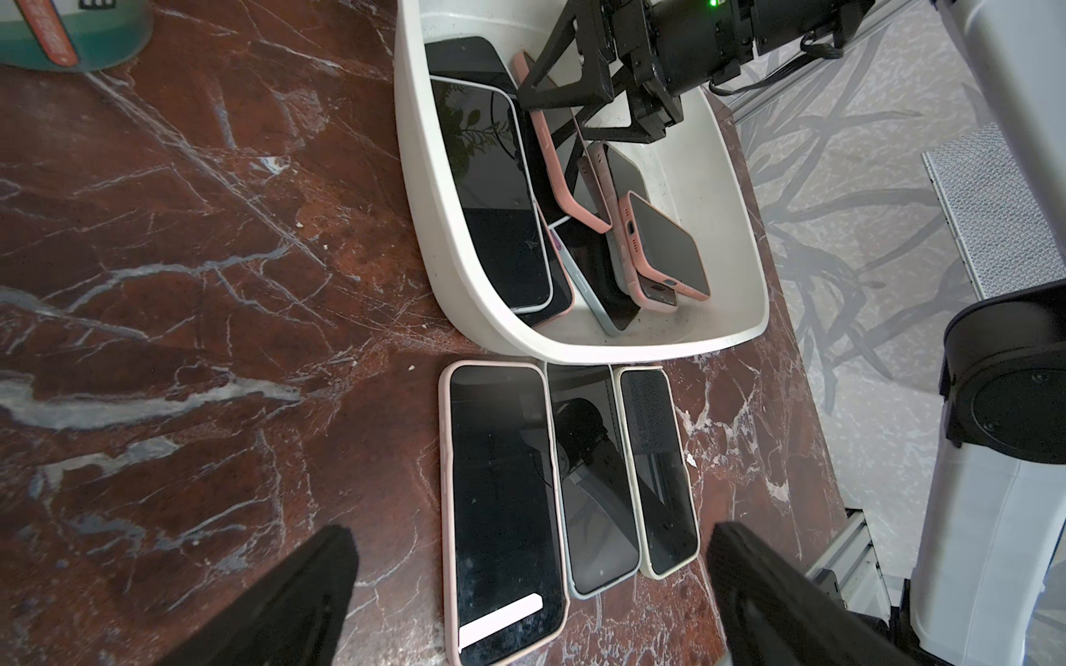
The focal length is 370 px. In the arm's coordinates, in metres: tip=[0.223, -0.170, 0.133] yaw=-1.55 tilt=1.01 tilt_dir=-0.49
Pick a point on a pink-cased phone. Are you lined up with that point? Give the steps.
Pink-cased phone: pixel (562, 191)
Where the gripper would land if it went straight down: (379, 514)
Gap right in the picture ≈ 0.085 m
Gap up in the picture ≈ 0.194 m
Picture right, in the arm's axes = (cos(yaw), sin(yaw)) = (cos(-1.55), sin(-1.55)) = (0.021, -1.000)
Picture up, in the arm's axes = (-sin(yaw), cos(yaw)) = (1.000, 0.021)
Move = gap right × picture right + gap up × picture up = 0.085 × (0.021, -1.000) + 0.194 × (1.000, 0.021) = (0.196, -0.081) m
Goal = tip + move = (0.223, -0.170) + (0.196, -0.081) = (0.419, -0.251) m
Length of the move = √(0.196² + (-0.081)²) = 0.212 m
Lined up (within 0.02 m)? 0.212 ≥ 0.02, so no
